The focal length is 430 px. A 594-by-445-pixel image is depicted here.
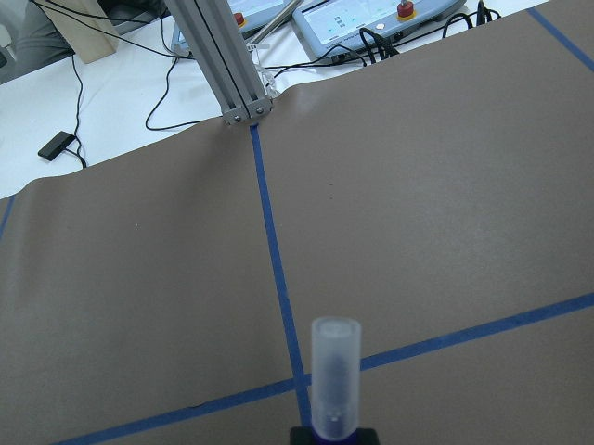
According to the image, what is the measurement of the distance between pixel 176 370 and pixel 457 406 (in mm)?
249

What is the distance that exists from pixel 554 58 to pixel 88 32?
103.9cm

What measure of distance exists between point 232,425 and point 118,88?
0.880 metres

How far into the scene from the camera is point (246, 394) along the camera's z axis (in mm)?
373

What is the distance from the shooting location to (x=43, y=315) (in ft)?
1.629

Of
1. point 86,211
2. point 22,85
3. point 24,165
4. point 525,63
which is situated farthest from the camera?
point 22,85

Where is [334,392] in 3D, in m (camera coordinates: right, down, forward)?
(0.012, 0.057, 0.142)

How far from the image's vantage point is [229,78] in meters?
0.549

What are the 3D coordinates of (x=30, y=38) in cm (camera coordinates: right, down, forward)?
(-80.5, -55.1, 128.5)

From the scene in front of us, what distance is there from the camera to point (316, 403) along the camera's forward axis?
14.6 cm

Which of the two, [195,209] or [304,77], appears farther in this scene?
[304,77]

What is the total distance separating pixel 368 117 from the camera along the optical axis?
53.5cm

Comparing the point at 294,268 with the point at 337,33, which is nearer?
the point at 294,268

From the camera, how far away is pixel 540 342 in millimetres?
330

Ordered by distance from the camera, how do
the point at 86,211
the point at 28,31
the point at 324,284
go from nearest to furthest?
the point at 324,284, the point at 86,211, the point at 28,31

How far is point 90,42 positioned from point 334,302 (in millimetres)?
1034

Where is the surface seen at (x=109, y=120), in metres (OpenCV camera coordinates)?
(-0.407, -0.220, 0.930)

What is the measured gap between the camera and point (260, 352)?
39.2 centimetres

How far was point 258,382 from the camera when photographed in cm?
37.6

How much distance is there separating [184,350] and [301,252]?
15.0 cm

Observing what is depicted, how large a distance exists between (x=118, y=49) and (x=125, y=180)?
0.693 metres

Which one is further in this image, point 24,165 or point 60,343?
point 24,165

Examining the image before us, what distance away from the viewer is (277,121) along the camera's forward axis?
1.909 ft
